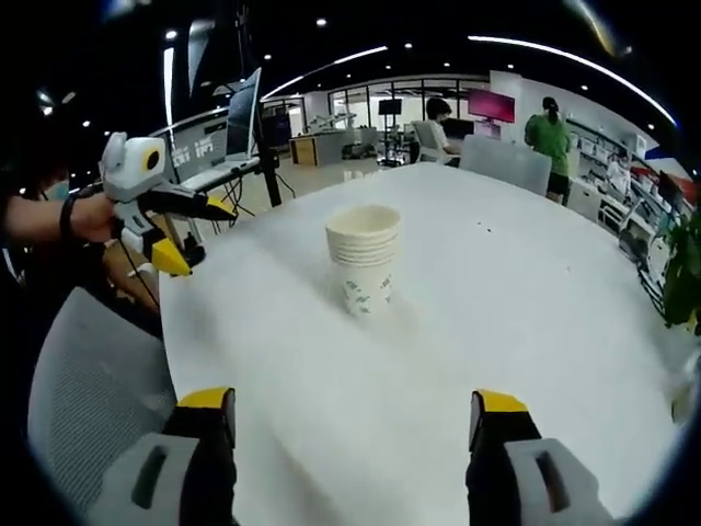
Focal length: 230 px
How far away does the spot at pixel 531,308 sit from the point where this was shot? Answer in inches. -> 9.9
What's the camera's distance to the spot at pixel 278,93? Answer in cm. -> 426.7
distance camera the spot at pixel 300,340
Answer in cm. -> 25.4
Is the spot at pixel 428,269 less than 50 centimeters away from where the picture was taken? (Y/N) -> Y
